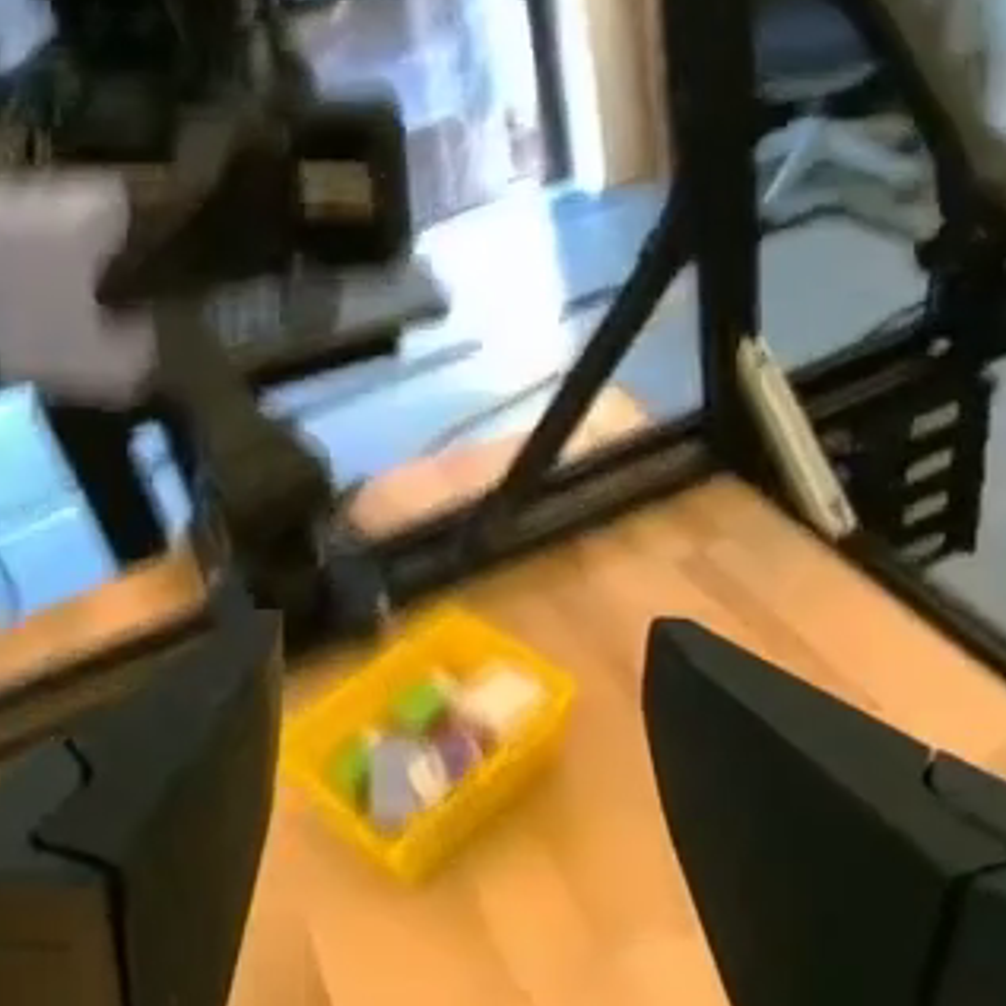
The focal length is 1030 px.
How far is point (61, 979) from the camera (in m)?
0.051
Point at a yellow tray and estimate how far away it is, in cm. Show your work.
Position in the image: (452, 645)
Endpoints: (327, 825), (526, 648)
Span in pixels = sqrt((526 - 327)^2 + (825 - 648)^2) = 266 px
Physical span ≈ 15.8 cm
Distance from the camera = focal length * physical span / span in pixels = 1030 * 15.8 / 266 = 61.2 cm
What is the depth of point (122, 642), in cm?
78.0
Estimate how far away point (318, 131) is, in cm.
33.9
